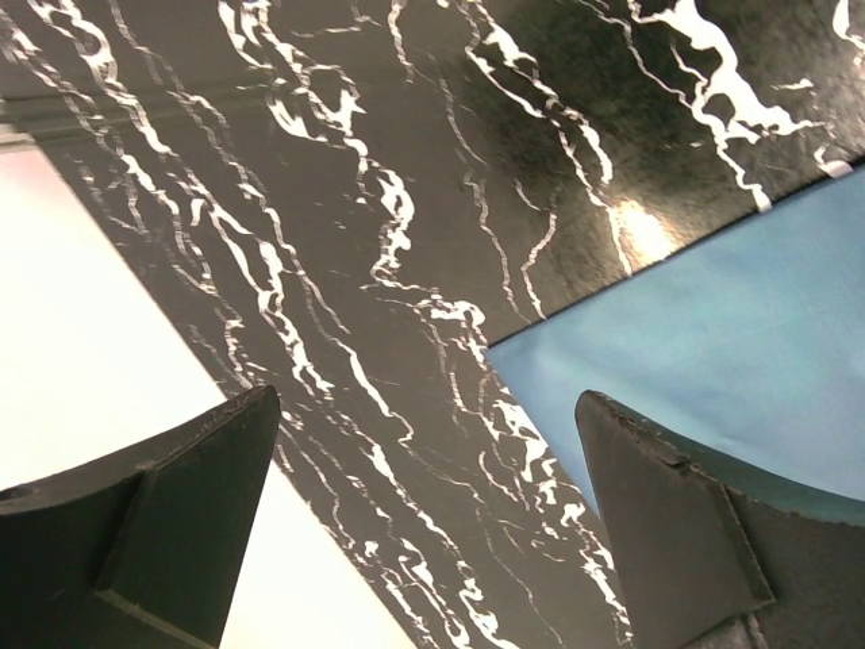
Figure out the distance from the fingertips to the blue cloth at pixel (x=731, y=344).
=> 6 inches
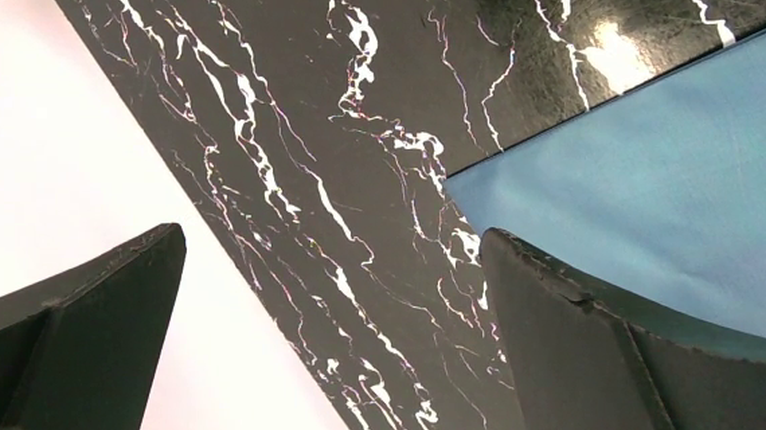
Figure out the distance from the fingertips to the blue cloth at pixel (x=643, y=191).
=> 7 inches
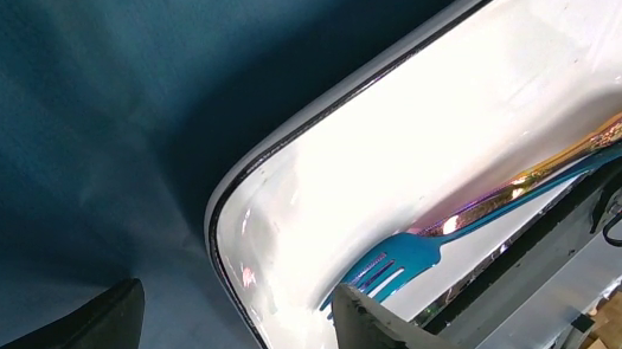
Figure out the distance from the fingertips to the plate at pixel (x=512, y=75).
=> 6 inches
